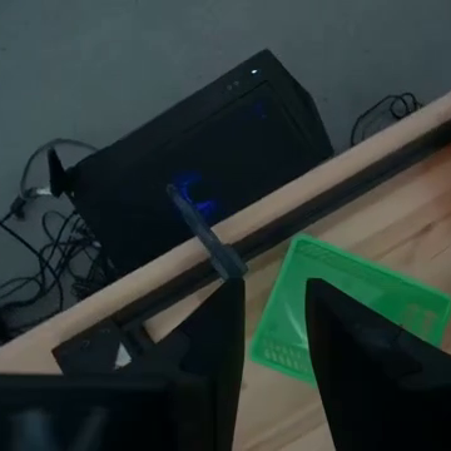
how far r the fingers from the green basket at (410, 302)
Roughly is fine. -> 310 mm
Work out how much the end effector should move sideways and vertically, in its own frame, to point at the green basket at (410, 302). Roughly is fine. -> right 144 mm and down 139 mm
